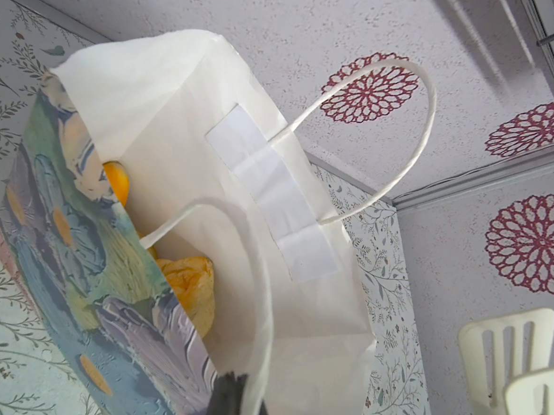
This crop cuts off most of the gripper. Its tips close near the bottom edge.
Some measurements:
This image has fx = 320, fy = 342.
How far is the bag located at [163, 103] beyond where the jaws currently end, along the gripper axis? 183 millimeters
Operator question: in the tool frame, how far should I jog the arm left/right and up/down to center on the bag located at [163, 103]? left: 51 millimeters; up: 50 millimeters
